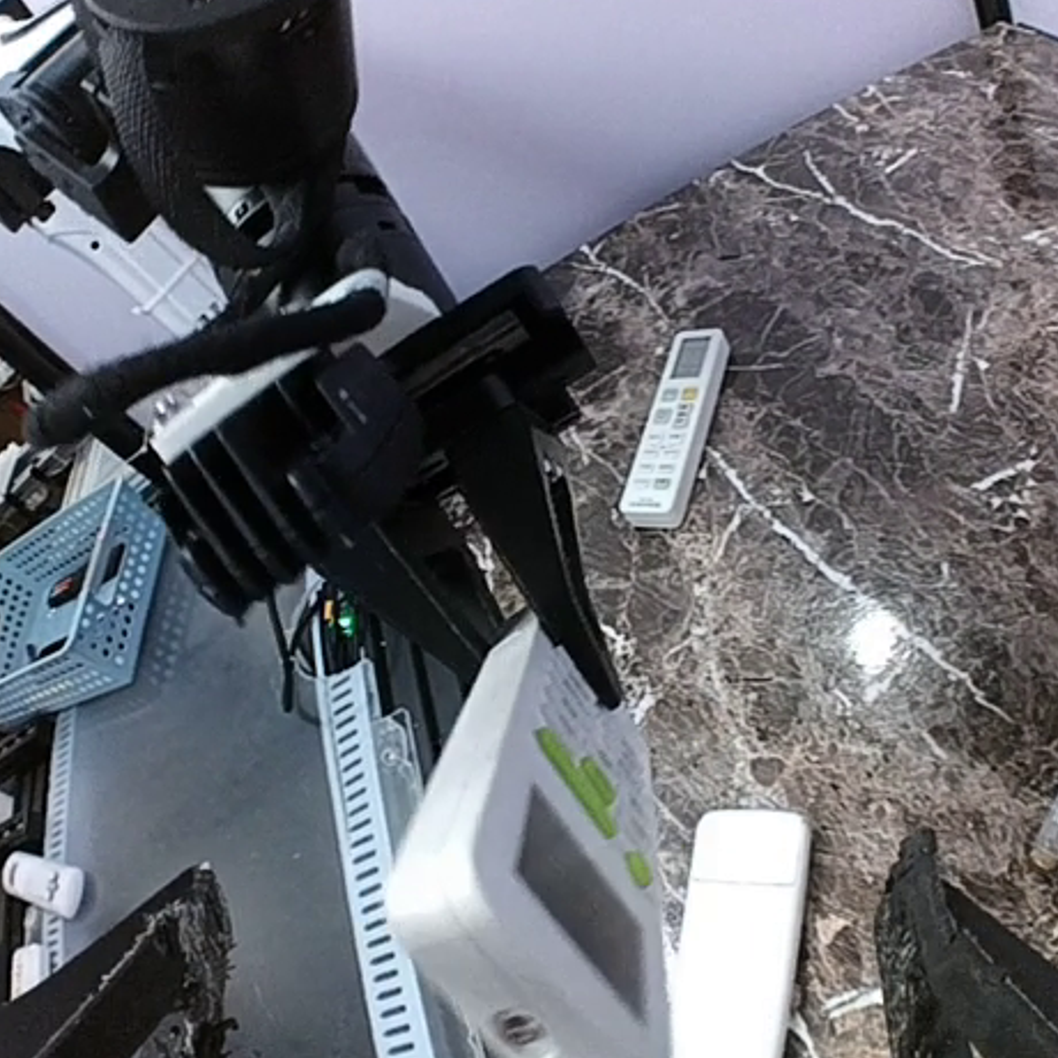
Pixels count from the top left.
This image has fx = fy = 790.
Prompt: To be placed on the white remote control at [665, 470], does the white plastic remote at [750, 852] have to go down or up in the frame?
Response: up

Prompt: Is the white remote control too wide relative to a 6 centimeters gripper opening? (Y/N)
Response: N

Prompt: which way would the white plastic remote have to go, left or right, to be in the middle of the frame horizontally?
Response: left

